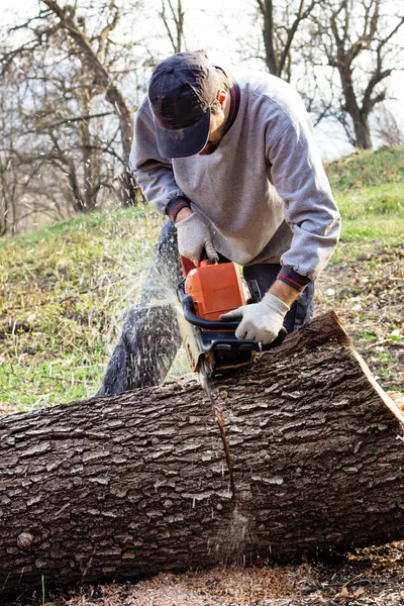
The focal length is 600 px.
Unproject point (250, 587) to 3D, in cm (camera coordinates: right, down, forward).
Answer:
(17, 100, 211)

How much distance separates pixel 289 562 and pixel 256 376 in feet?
2.29

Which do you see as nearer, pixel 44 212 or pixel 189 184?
pixel 189 184

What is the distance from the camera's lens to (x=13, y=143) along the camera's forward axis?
15.5 metres

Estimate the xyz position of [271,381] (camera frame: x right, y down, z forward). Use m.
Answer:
(0.27, 0.30, 2.32)

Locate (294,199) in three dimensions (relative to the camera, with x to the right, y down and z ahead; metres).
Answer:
(0.34, -0.39, 2.23)

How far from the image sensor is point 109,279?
259 inches

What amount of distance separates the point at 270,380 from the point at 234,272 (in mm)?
444

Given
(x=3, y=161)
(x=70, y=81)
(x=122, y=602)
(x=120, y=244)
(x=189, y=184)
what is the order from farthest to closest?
(x=3, y=161) > (x=70, y=81) > (x=120, y=244) > (x=189, y=184) > (x=122, y=602)

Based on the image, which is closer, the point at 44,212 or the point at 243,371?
the point at 243,371

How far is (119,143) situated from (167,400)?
13.0 metres

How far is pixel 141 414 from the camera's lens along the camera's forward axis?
7.65ft

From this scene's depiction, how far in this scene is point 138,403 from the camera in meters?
2.40

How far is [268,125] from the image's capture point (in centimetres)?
231

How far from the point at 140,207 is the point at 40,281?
241 centimetres

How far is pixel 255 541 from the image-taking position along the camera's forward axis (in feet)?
7.13

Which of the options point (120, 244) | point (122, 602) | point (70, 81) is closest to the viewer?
point (122, 602)

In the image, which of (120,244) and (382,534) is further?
(120,244)

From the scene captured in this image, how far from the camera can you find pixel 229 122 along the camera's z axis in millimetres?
2359

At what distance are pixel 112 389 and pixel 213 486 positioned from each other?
1.07m

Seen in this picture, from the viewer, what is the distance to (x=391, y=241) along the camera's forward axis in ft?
22.5

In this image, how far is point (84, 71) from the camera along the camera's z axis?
1296cm

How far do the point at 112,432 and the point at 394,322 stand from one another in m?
3.12
